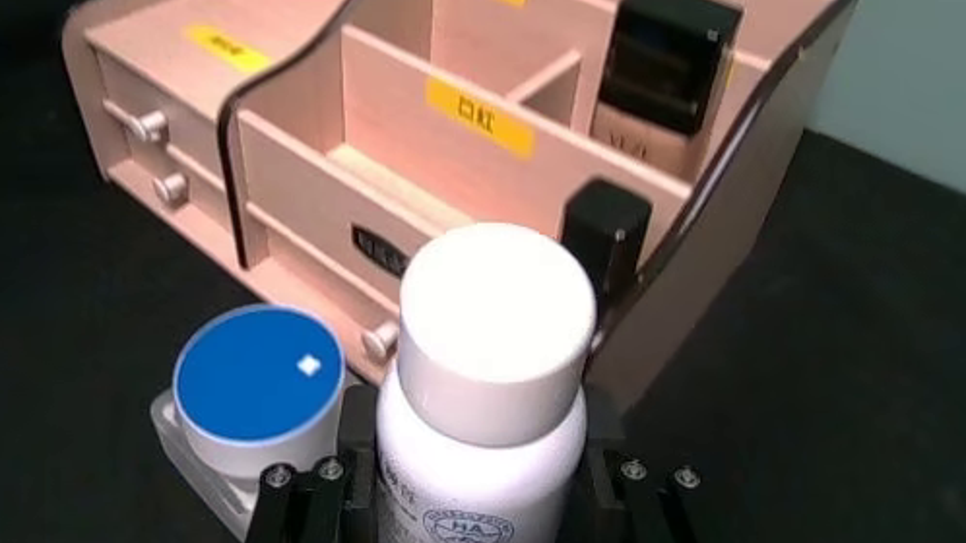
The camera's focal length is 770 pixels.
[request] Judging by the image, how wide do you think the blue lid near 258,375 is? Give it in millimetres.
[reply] Looks like 52 mm.
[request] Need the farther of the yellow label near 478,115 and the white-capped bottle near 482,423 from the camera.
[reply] The yellow label is more distant.
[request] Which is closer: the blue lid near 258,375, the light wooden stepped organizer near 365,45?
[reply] The blue lid is nearer.
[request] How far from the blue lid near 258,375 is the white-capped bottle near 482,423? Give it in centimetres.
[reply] 13.5 cm or so.
